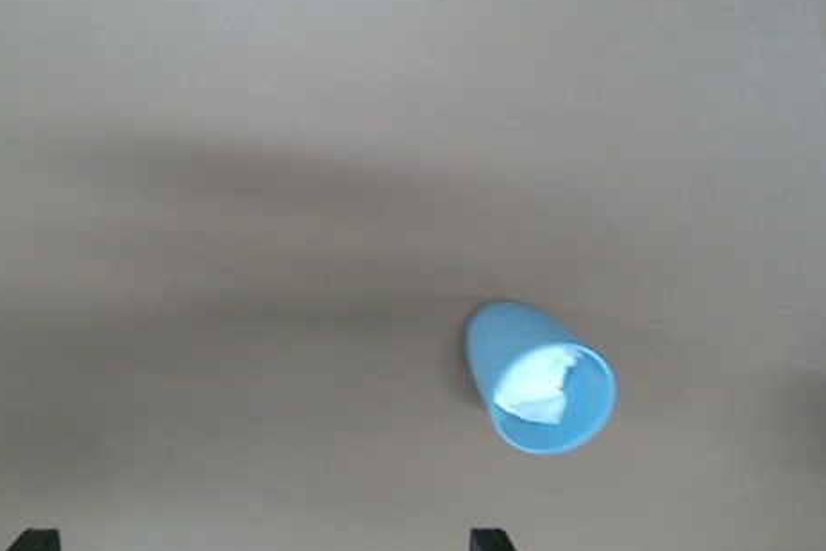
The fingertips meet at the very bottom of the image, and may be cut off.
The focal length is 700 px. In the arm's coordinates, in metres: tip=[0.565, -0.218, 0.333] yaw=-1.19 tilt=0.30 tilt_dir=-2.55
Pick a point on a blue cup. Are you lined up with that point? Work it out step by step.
Blue cup: pixel (558, 415)
Going straight down, the gripper lands at: (263, 190)
Offset right in the picture ≈ 0.196 m
Offset up in the picture ≈ -0.146 m
Picture right, in the arm's axes = (cos(yaw), sin(yaw)) = (cos(-1.19), sin(-1.19)) = (0.372, -0.928)
Picture up, in the arm's axes = (-sin(yaw), cos(yaw)) = (0.928, 0.372)
Move = offset right × picture right + offset up × picture up = 0.196 × (0.372, -0.928) + (-0.146) × (0.928, 0.372) = (-0.063, -0.236) m
New position = tip + move = (0.565, -0.218) + (-0.063, -0.236) = (0.502, -0.454) m
Length of the move = √((-0.063)² + (-0.236)²) = 0.244 m
Lined up (within 0.02 m)? 0.244 ≥ 0.02, so no
